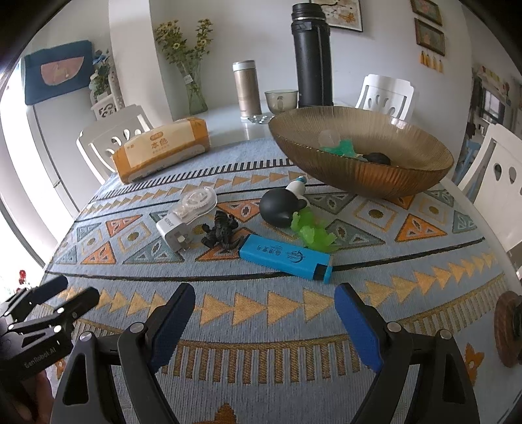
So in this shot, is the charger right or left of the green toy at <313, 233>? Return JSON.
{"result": "left"}

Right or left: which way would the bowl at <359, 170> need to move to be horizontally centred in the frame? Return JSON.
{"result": "left"}

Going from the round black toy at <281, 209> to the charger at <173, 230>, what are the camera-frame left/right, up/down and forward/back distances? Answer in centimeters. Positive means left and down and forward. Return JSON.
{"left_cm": 10.1, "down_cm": 1.9, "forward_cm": -0.1}

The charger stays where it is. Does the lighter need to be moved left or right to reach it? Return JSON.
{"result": "left"}

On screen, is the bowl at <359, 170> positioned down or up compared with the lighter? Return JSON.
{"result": "up"}

